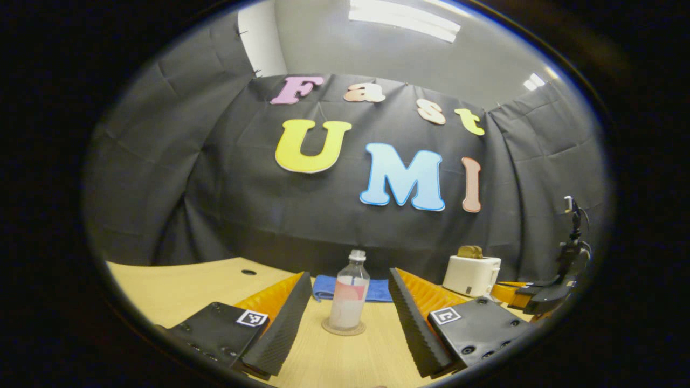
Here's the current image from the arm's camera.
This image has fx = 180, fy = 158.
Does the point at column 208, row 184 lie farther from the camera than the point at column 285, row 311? yes
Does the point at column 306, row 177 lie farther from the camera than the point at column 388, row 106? no
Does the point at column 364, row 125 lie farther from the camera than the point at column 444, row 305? yes
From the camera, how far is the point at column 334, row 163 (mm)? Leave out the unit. 737
